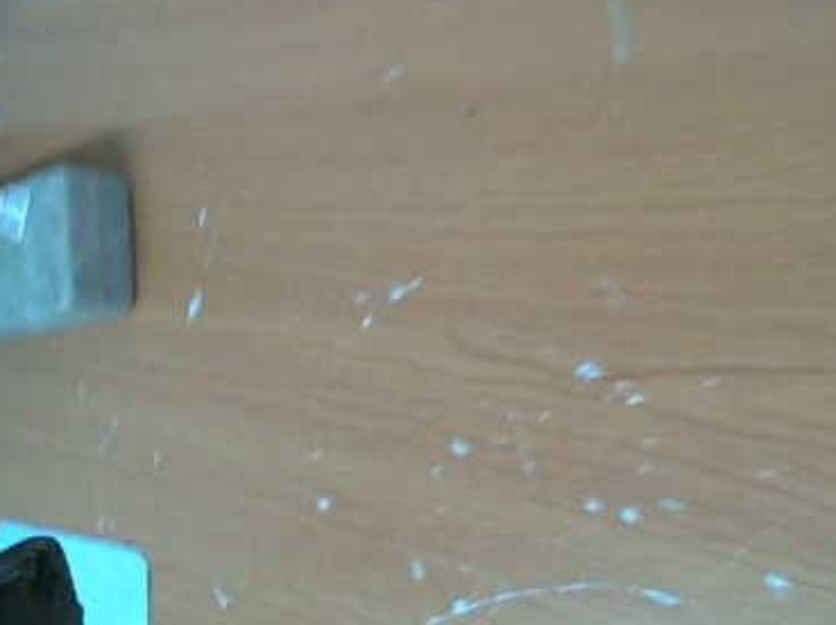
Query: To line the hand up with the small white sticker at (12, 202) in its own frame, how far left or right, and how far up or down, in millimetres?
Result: Left by 235 mm, then down by 89 mm
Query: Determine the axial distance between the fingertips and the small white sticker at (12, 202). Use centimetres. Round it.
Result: 31 cm
